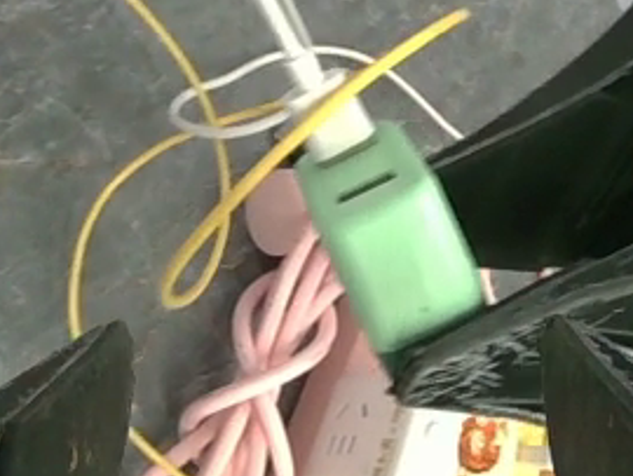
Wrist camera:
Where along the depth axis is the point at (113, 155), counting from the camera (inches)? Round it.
~14 inches
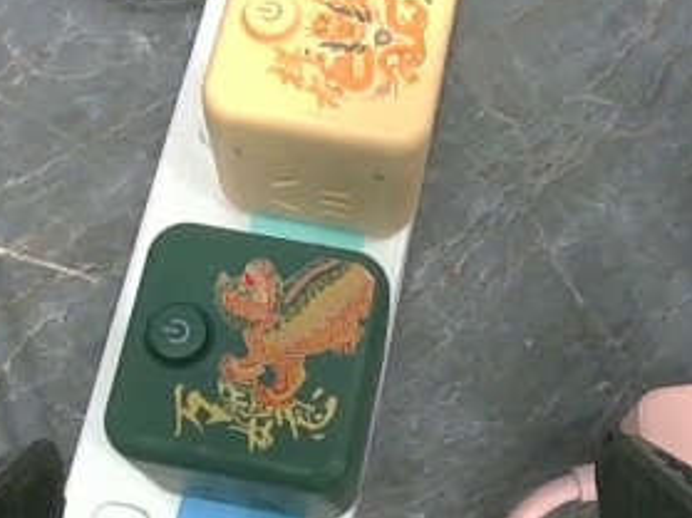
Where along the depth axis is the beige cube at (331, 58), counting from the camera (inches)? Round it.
~9 inches
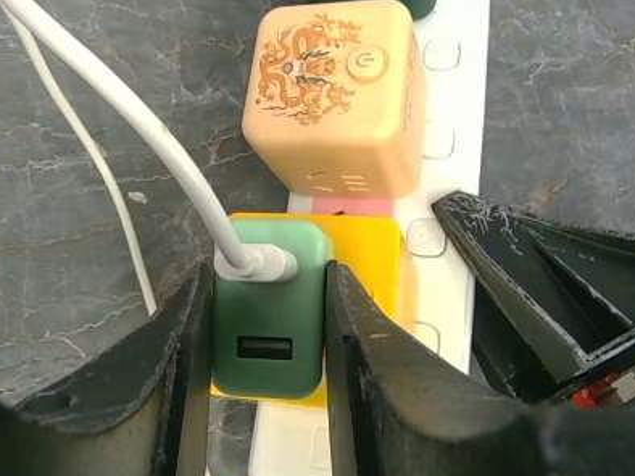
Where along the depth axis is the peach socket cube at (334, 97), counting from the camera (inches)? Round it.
~8 inches
